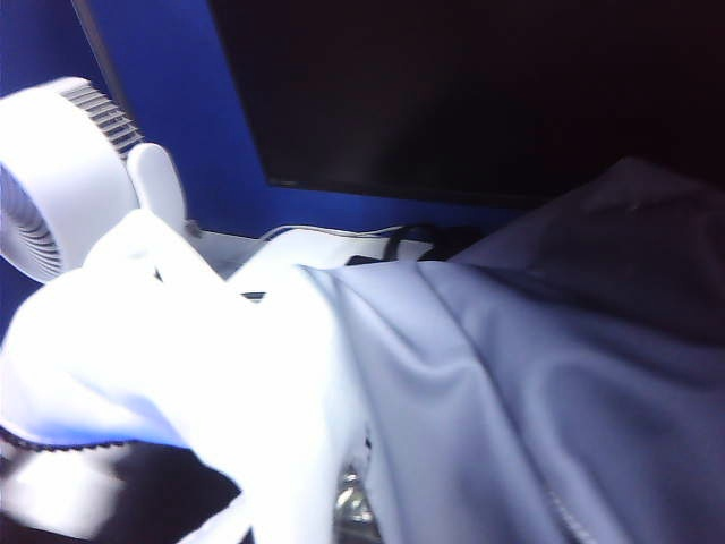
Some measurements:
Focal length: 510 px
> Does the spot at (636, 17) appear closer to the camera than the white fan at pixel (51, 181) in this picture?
Yes
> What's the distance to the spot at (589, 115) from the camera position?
13.2 in or so.
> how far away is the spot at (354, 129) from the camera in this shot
Maybe 16.9 in.
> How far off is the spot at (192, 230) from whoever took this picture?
Looks like 32.9 in.
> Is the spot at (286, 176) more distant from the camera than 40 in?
No
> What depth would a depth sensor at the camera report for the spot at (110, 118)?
Close to 22.7 in.
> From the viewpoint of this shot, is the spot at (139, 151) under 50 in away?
Yes
